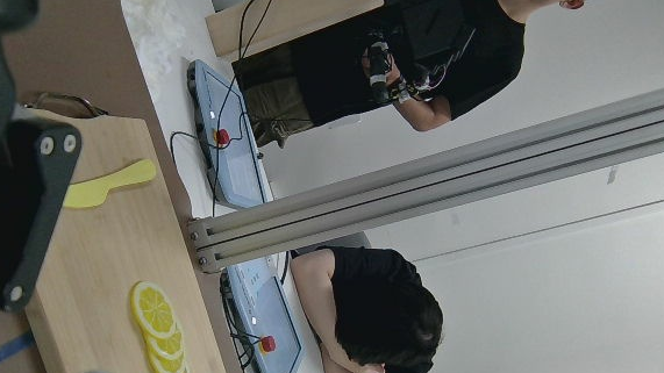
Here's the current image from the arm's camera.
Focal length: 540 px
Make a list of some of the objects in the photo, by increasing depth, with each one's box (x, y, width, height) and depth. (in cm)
- yellow knife: [63, 159, 94, 49], 46.8 cm
- lemon slice: [130, 281, 47, 58], 50.4 cm
- lemon slice: [144, 324, 40, 36], 51.3 cm

